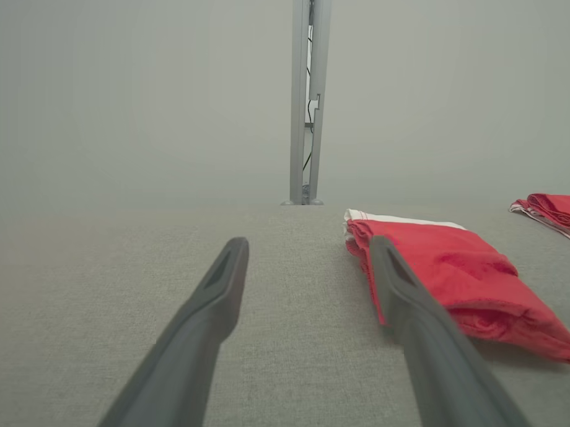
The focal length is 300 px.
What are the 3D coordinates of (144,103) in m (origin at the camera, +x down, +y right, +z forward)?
(-0.232, -0.297, 0.675)

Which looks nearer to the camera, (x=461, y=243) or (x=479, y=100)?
(x=461, y=243)

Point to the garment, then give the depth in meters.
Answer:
(463, 276), 0.211 meters

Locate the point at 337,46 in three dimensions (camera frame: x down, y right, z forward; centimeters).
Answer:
(-35.6, 11.2, 64.9)

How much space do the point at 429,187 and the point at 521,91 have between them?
31.2cm

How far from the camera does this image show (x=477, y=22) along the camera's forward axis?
0.62 metres

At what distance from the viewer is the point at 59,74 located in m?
0.64

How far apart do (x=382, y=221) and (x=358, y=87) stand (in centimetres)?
48.1

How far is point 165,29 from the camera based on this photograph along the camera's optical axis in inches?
24.17

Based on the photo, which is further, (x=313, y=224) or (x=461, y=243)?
(x=313, y=224)

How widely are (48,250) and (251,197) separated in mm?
474

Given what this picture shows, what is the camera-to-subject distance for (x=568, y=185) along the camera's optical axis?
79.2 cm

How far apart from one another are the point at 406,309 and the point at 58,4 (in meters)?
0.79

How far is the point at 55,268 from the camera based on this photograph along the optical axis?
32.3cm

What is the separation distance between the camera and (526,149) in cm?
74.5

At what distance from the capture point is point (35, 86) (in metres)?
0.65

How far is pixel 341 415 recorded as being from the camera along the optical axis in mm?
183

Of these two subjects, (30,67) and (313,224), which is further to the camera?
(30,67)
